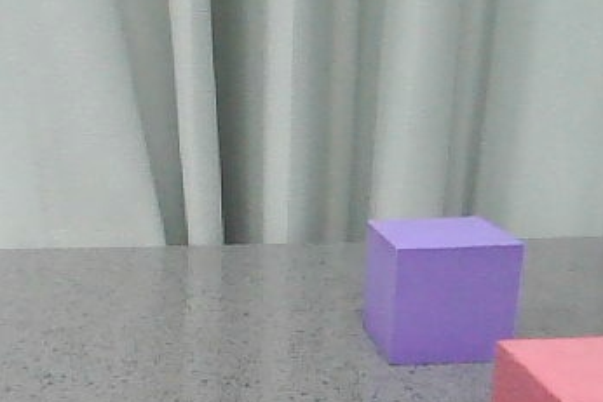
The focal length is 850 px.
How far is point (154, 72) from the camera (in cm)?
64.0
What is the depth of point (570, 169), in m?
0.639
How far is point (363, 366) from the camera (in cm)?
42.0
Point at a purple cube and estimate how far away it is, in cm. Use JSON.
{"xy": [443, 275], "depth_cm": 40.6}
